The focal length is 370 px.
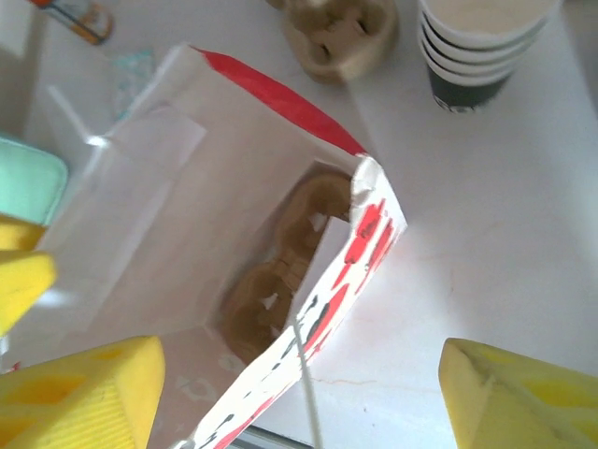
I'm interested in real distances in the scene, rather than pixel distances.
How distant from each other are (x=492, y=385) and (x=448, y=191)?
0.332m

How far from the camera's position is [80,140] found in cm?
55.0

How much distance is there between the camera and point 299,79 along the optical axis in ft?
1.450

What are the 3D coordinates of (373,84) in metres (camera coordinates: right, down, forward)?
(0.086, -0.157, 0.412)

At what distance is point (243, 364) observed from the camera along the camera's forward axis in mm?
382

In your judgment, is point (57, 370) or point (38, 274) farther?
point (38, 274)

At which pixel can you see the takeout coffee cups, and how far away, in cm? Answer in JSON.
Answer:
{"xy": [472, 51], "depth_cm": 24.6}

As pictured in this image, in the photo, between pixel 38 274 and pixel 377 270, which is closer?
pixel 38 274

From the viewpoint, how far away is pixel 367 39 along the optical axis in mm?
345

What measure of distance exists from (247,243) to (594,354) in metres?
0.336

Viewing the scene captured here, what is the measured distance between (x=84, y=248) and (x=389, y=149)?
0.308 m

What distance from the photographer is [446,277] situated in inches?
14.47

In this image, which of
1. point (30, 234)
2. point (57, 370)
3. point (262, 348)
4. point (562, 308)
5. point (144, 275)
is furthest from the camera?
point (262, 348)

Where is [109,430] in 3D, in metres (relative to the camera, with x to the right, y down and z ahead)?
(-0.036, 0.040, 0.070)

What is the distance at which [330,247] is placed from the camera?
16.2cm

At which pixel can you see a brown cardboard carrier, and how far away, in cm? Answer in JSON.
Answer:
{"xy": [290, 253], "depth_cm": 38.6}

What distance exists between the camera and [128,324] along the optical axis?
0.273 meters

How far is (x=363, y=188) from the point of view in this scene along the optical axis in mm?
146

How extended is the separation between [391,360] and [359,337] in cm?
3.9
